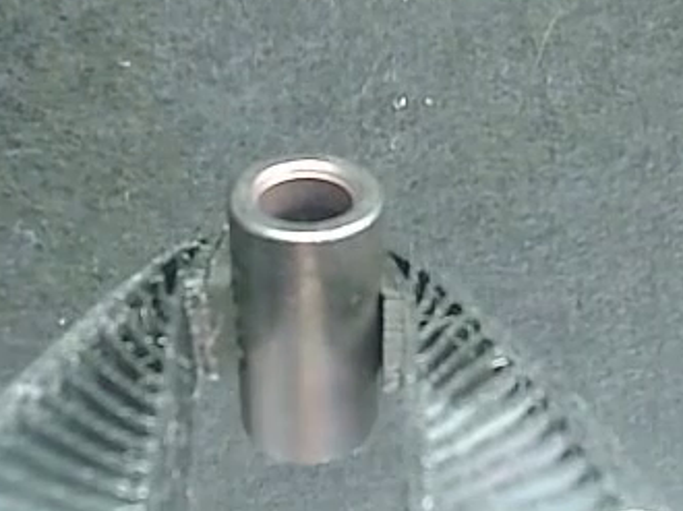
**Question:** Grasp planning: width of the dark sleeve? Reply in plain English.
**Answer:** About 0.7 inches, judging by the image.

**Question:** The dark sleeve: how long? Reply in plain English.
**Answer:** My estimate is 1.6 inches.

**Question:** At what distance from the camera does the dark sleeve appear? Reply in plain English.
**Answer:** The dark sleeve sits about 4.5 inches away.

